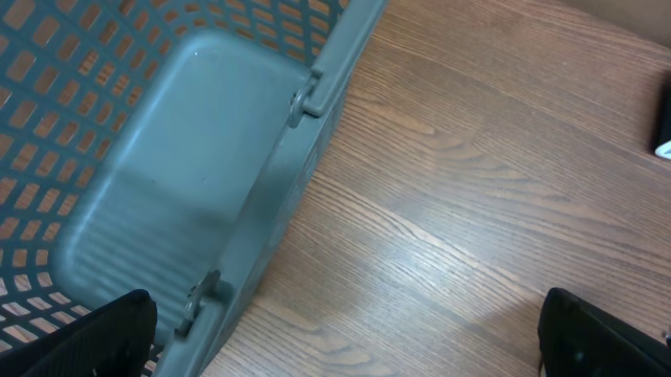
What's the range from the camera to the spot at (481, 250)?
41.1 centimetres
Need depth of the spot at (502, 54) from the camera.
45.6 centimetres
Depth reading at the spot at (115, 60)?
36.7 centimetres
